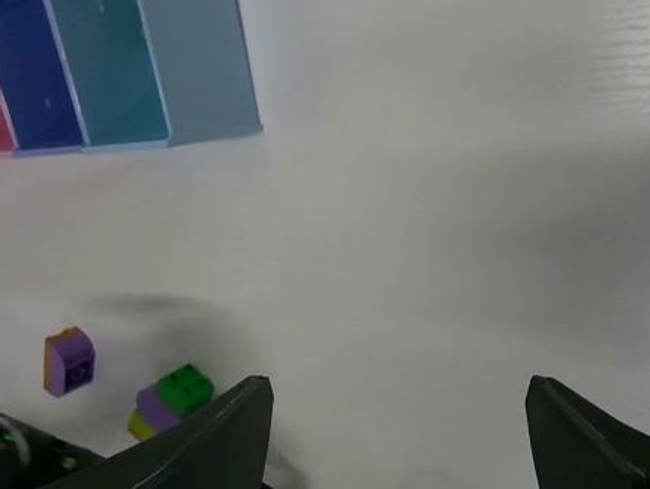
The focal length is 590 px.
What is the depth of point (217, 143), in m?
0.388
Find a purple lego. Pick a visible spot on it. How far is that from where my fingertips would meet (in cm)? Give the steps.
Where the fingertips would meet: at (398, 390), depth ≈ 14.9 cm
Purple lego: at (71, 353), depth ≈ 53.5 cm
Forward = object depth - fingertip depth = 53.5 - 14.9 = 38.6 cm
Right of the fingertips ≈ -30.6 cm
Down from the fingertips ≈ 2.3 cm
Total distance = √(forward² + right² + down²) = √(38.6² + (-30.6)² + 2.3²) = 49.3 cm
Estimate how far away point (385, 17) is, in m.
0.304
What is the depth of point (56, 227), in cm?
51.0
